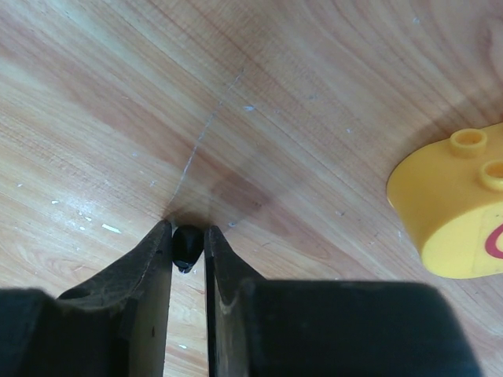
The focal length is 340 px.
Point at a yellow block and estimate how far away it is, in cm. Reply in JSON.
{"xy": [463, 186], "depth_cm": 10.0}
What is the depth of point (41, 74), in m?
0.105
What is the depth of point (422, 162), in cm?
11.5
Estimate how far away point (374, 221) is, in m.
0.144
